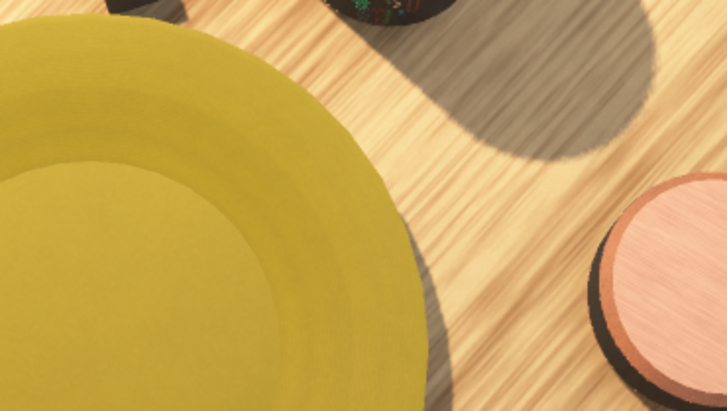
The distance from the camera to the spot at pixel column 671, row 311 comes out to 58 centimeters.
The spot at pixel column 276, row 331 has a depth from the camera of 61 centimeters.
From the lens, the spot at pixel column 335, row 189 is about 61 centimeters away.
The range from the camera to the spot at pixel column 154, row 325 is 61 centimeters.
From the viewpoint of this photo, the spot at pixel column 655, row 231 is 59 centimeters away.
